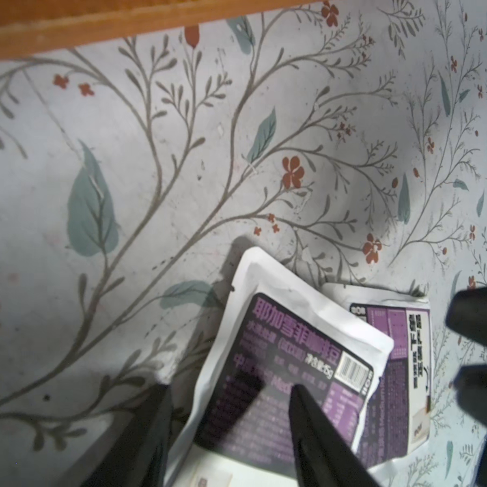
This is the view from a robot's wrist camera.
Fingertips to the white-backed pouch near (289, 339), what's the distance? roughly 3.7cm
